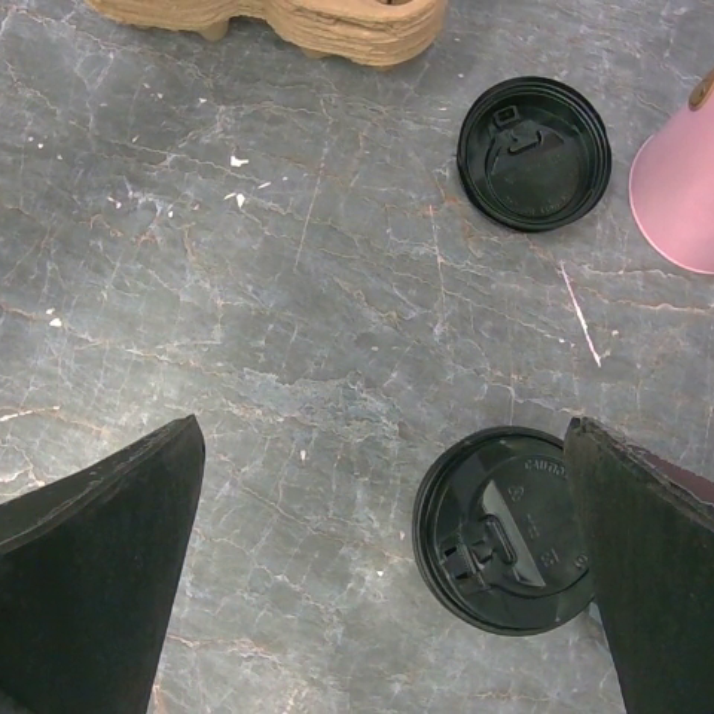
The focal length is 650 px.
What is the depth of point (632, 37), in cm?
43.3
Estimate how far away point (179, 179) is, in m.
0.391
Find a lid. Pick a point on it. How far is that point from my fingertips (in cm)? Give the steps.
Where the fingertips would meet: pixel (382, 431), depth ≈ 15.0 cm
Lid: pixel (500, 554), depth ≈ 27.2 cm
Ahead = object depth − fingertip depth = 27.2 − 15.0 = 12.2 cm
Right of the fingertips ≈ 4.9 cm
Down from the fingertips ≈ 6.6 cm
Distance = √(ahead² + right² + down²) = √(12.2² + 4.9² + 6.6²) = 14.7 cm
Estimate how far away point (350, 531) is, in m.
0.366
